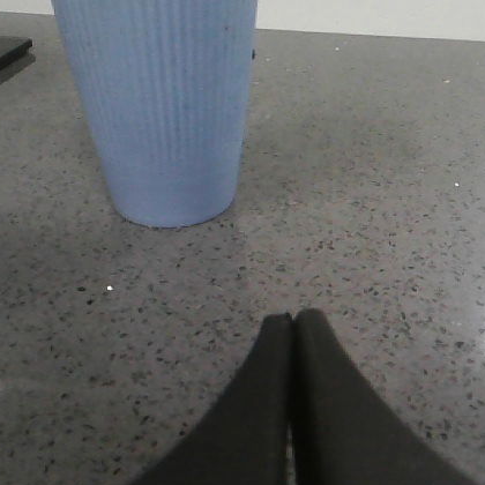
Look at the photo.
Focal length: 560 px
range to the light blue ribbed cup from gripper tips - 12.8 centimetres
